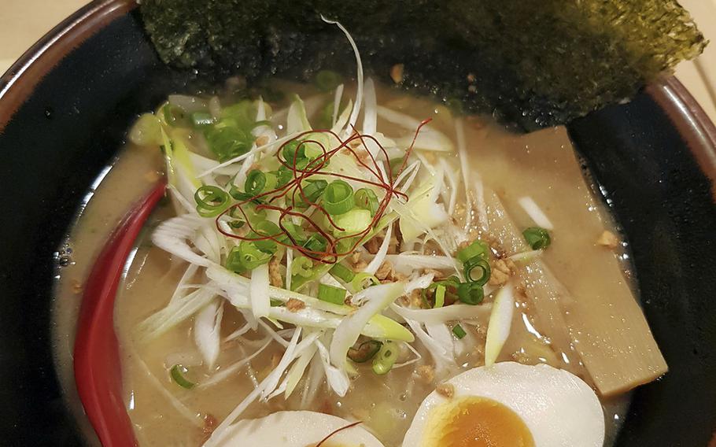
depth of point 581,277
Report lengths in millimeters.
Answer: 233 mm.
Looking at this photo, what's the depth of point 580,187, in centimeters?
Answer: It's 24.5 cm away.
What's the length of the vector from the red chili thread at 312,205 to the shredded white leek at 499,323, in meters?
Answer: The distance is about 0.059 m.
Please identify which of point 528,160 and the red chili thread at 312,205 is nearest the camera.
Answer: The red chili thread at 312,205 is closest.
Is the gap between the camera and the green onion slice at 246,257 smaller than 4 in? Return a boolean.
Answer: false
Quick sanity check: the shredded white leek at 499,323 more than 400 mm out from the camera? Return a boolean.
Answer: false
